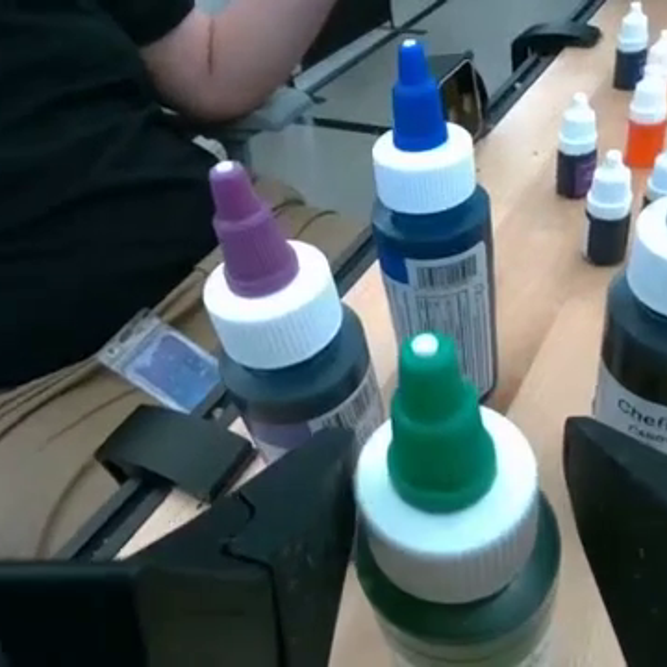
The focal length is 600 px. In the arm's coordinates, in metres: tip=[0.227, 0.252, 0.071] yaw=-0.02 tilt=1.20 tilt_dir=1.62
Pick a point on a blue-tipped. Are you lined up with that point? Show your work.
Blue-tipped: at (421, 126)
Spot straight below the gripper: (496, 623)
Error right in the image ≈ -0.003 m
Error up in the image ≈ 0.081 m
Image right, in the arm's axes = (cos(yaw), sin(yaw)) = (cos(-0.02), sin(-0.02)) = (1.000, -0.020)
Image up, in the arm's axes = (-sin(yaw), cos(yaw)) = (0.020, 1.000)
Move = error right × image right + error up × image up = -0.003 × (1.000, -0.020) + 0.081 × (0.020, 1.000) = (-0.001, 0.081) m
Goal = tip + move = (0.227, 0.252) + (-0.001, 0.081) = (0.226, 0.333) m
Distance to move = √((-0.001)² + 0.081²) = 0.081 m
Lined up (within 0.02 m)? 0.081 ≥ 0.02, so no
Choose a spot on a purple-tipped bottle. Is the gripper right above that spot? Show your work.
Purple-tipped bottle: at (297, 369)
Spot straight below the gripper: (496, 623)
Error right in the image ≈ -0.033 m
Error up in the image ≈ 0.022 m
Image right, in the arm's axes = (cos(yaw), sin(yaw)) = (cos(-0.02), sin(-0.02)) = (1.000, -0.020)
Image up, in the arm's axes = (-sin(yaw), cos(yaw)) = (0.020, 1.000)
Move = error right × image right + error up × image up = -0.033 × (1.000, -0.020) + 0.022 × (0.020, 1.000) = (-0.033, 0.023) m
Goal = tip + move = (0.227, 0.252) + (-0.033, 0.023) = (0.194, 0.275) m
Distance to move = √((-0.033)² + 0.023²) = 0.040 m
Lined up (within 0.02 m)? 0.040 ≥ 0.02, so no
